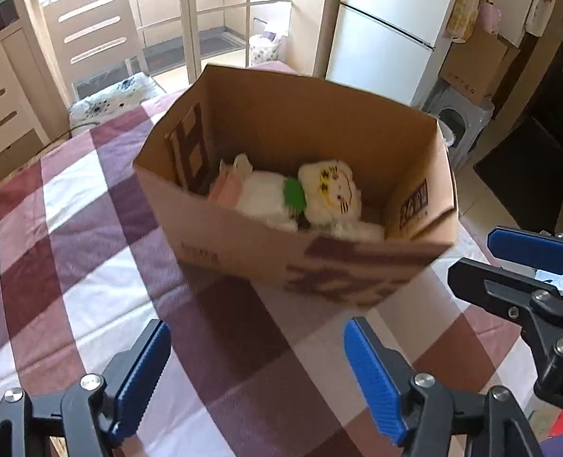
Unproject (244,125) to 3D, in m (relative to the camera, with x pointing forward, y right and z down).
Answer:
(0.304, -0.039, -0.113)

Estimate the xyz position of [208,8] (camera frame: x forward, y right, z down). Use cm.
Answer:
(117.8, -35.1, -116.6)

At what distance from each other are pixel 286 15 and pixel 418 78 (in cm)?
94.0

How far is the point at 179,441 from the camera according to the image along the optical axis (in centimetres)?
21.4

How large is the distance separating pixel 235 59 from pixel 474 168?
70.46 inches

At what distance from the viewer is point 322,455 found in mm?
222

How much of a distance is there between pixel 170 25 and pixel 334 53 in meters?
0.930

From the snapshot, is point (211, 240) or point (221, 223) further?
point (211, 240)

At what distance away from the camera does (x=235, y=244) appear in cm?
22.3

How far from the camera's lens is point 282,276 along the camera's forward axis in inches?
10.12

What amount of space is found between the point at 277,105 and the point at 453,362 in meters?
0.352

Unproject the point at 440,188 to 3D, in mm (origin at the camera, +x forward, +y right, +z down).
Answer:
(206, 127, -33)

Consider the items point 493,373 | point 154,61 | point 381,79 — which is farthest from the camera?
point 154,61

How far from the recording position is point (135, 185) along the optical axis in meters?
0.360

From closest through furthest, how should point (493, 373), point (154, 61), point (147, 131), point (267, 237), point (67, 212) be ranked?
point (267, 237) < point (493, 373) < point (67, 212) < point (147, 131) < point (154, 61)

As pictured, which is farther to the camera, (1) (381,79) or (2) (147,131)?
(1) (381,79)

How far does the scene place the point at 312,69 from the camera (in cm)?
161.5

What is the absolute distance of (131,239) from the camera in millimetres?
319

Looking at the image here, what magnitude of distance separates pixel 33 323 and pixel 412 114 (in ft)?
1.570

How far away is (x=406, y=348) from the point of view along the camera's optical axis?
288 mm

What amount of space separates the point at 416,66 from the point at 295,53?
33.38 inches

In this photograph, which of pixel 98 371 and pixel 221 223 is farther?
pixel 98 371

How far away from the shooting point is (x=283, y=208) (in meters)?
0.288
